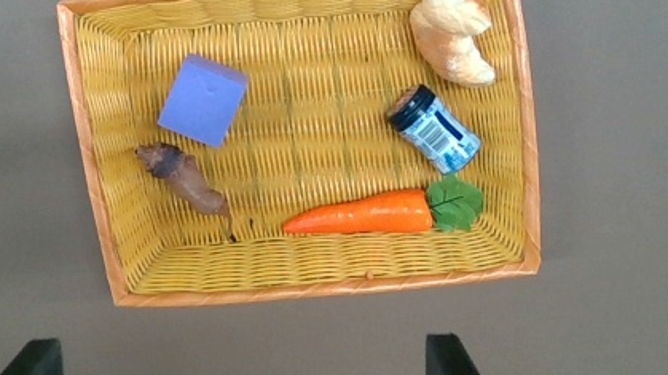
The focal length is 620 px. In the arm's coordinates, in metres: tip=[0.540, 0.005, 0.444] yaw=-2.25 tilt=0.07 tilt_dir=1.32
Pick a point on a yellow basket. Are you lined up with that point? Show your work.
Yellow basket: pixel (93, 150)
Going straight down, the gripper lands at: (299, 117)
Error right in the image ≈ -0.178 m
Error up in the image ≈ -0.019 m
Image right, in the arm's axes = (cos(yaw), sin(yaw)) = (cos(-2.25), sin(-2.25)) = (-0.628, -0.778)
Image up, in the arm's axes = (-sin(yaw), cos(yaw)) = (0.778, -0.628)
Move = error right * image right + error up * image up = -0.178 * (-0.628, -0.778) + (-0.019) * (0.778, -0.628) = (0.097, 0.150) m
Target = tip + move = (0.540, 0.005) + (0.097, 0.150) = (0.637, 0.155) m
Distance to move = sqrt(0.097^2 + 0.150^2) = 0.179 m
Lined up (within 0.02 m)? 0.179 >= 0.02, so no
